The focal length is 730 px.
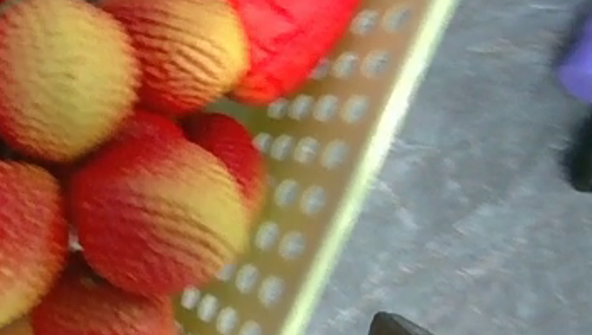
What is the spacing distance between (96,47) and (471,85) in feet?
0.708

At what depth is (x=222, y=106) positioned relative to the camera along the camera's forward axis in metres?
0.264

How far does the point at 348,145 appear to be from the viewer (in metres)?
0.218

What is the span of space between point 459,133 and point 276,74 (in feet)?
0.437

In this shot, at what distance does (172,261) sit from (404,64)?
0.324ft

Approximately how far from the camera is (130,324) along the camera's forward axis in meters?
0.165

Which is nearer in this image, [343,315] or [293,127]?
[293,127]

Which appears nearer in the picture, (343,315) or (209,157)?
(209,157)

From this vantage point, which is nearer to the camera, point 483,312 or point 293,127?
point 293,127

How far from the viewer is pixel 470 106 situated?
0.331 m

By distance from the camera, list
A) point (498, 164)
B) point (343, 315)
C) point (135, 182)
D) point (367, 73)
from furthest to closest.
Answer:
point (498, 164) > point (343, 315) > point (367, 73) > point (135, 182)

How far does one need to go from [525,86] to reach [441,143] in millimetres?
49

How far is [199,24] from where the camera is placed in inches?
7.12

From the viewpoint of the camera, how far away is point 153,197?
0.483 ft

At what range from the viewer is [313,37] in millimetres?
221

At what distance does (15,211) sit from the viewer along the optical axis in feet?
0.472

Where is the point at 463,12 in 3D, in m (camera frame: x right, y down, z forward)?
(0.067, -0.063, 0.326)

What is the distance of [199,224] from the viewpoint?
149 millimetres

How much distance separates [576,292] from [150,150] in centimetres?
27.7

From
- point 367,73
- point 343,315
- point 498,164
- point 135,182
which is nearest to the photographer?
point 135,182

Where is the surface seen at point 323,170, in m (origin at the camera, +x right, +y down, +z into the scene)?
(0.007, 0.001, 0.222)

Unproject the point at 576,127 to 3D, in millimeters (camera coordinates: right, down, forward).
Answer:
(124, -17, 359)

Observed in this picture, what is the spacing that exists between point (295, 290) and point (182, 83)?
2.63 inches
